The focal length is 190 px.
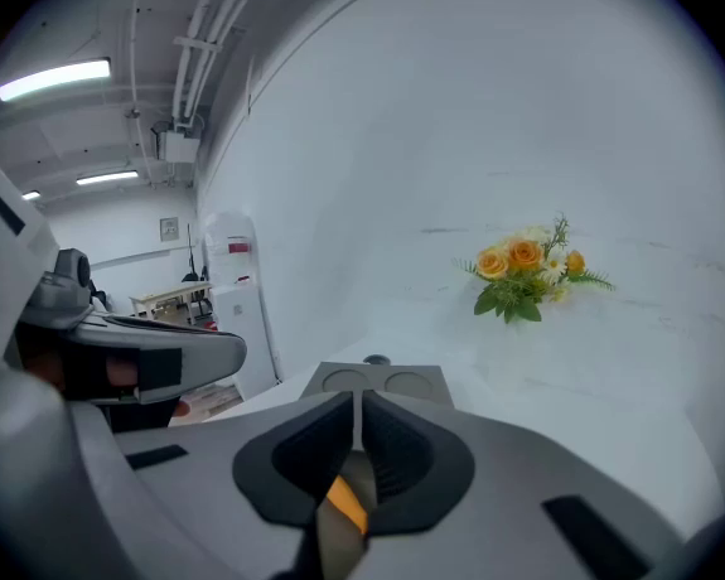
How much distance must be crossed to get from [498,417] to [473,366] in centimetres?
15.2

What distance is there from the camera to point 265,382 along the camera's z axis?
1.220 m

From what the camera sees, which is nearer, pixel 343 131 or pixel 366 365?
pixel 366 365

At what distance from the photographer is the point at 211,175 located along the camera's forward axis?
5.976 ft

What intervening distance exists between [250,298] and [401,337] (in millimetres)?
1004

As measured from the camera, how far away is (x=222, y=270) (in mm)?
990

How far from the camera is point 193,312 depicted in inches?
108.89

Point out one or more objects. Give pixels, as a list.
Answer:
- screwdriver (346, 501)

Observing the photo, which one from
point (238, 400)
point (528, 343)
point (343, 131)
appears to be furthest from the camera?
point (238, 400)

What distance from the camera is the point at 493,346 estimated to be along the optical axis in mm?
353

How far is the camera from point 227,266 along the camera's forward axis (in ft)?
3.296

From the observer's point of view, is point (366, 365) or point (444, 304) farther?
point (444, 304)

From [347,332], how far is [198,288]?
2.310 meters

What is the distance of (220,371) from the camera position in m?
0.097

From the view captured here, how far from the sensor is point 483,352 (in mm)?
369

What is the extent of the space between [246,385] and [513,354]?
57.81 inches

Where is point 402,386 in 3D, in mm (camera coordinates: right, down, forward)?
(67, 157, 287)

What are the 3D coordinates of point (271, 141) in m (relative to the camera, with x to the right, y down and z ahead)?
(-0.452, -0.761, 0.781)
